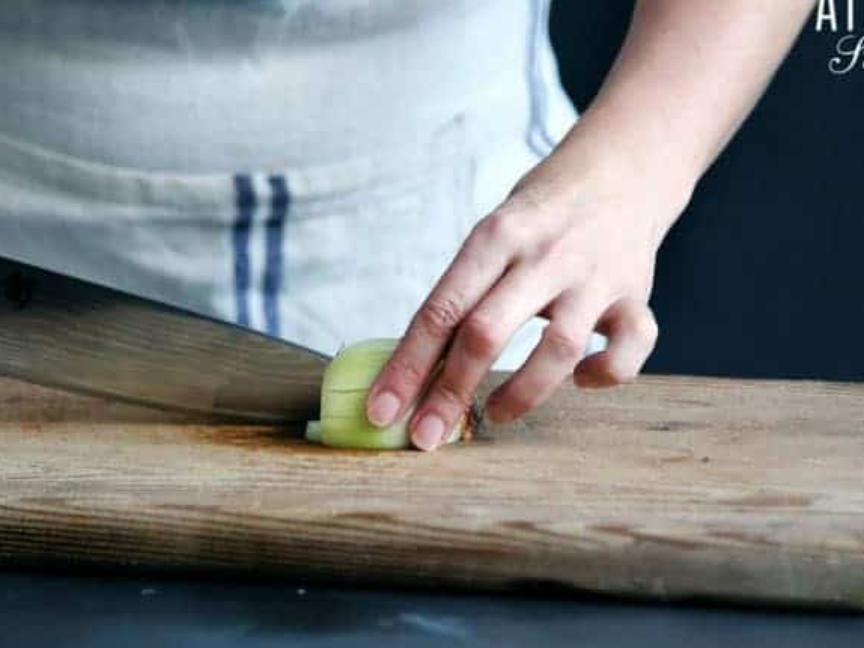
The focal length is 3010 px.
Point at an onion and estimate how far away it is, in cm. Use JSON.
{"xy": [354, 403], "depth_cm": 133.3}
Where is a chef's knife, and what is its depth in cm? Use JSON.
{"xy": [97, 338], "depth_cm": 140.2}
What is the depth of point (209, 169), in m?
1.587
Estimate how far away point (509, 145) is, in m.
1.660
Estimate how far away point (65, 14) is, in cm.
157.5
